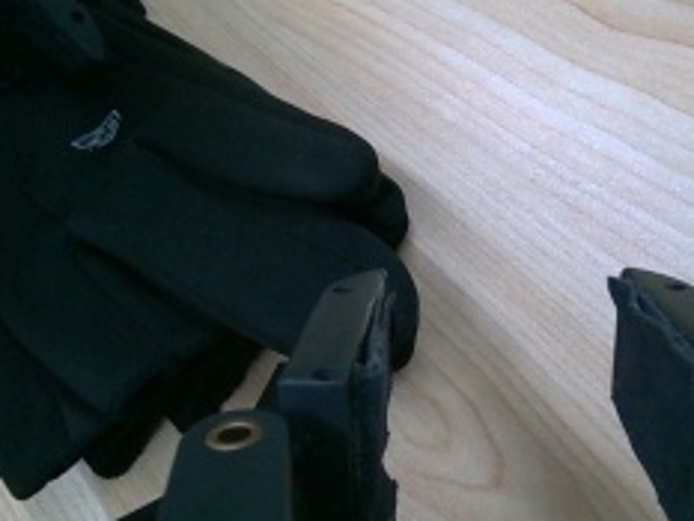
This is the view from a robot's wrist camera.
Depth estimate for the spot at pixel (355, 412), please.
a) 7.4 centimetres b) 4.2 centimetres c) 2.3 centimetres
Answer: a
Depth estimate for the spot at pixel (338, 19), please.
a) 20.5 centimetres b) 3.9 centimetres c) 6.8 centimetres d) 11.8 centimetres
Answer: a
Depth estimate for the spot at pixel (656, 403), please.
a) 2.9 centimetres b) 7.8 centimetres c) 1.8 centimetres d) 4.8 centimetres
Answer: b
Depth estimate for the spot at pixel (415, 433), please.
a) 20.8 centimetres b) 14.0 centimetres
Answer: b
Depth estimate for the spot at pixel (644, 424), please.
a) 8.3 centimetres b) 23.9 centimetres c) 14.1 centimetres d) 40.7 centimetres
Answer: a
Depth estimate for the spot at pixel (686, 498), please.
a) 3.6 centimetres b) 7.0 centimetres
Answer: b
